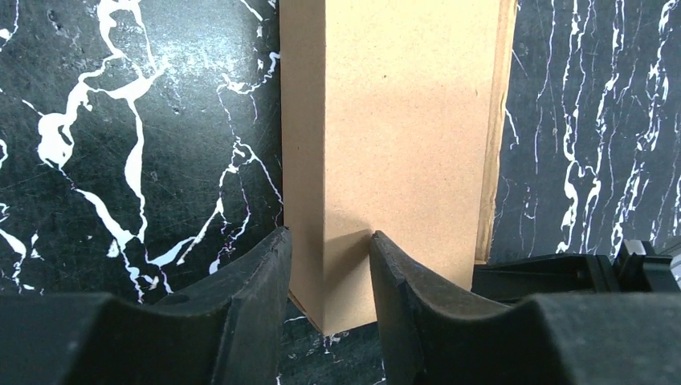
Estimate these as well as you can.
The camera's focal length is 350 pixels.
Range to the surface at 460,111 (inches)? 6.3 in
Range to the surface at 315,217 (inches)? 5.6 in
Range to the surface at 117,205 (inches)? 5.8 in
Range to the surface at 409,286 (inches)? 3.3 in
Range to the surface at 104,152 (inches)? 5.6 in
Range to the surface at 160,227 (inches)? 6.2 in
